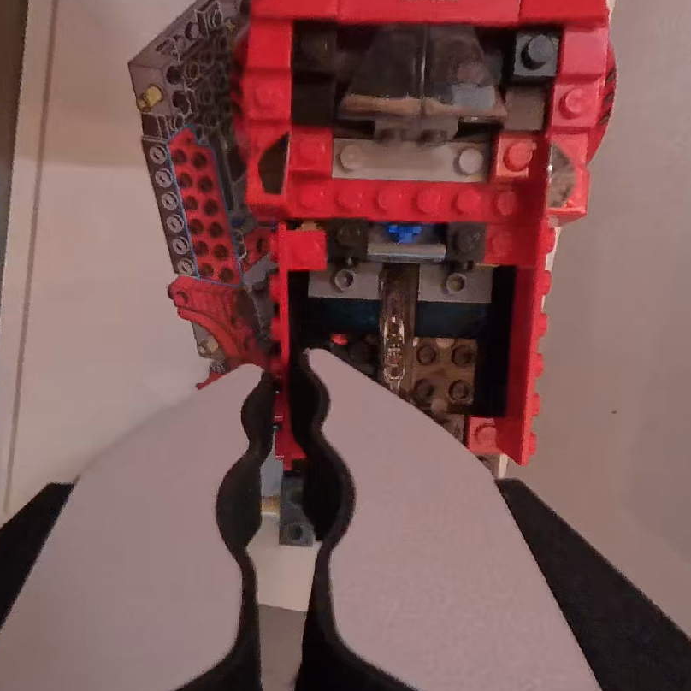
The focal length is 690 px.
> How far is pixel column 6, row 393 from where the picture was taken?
0.165 m.
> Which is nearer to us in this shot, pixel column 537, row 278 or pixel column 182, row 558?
Pixel column 182, row 558.
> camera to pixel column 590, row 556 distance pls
0.083 m.
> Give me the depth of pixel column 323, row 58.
0.135 m.
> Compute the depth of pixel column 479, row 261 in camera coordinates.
0.146 m.
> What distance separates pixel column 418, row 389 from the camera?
0.155 m.
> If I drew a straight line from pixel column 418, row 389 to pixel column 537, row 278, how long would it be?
0.035 m.
